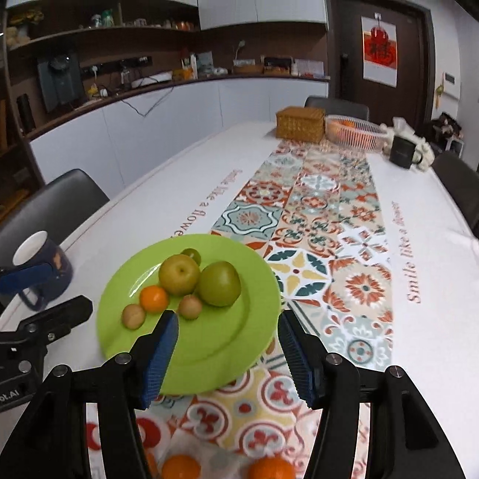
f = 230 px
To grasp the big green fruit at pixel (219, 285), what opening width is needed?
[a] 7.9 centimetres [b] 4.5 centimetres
b
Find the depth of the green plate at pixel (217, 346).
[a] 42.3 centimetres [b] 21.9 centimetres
b
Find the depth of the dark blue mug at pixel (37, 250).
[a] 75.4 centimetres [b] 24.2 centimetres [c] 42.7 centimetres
b
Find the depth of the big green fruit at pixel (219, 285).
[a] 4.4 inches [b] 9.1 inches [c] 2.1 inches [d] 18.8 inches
b
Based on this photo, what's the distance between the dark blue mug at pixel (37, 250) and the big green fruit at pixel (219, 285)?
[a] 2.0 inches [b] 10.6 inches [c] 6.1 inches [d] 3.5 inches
b
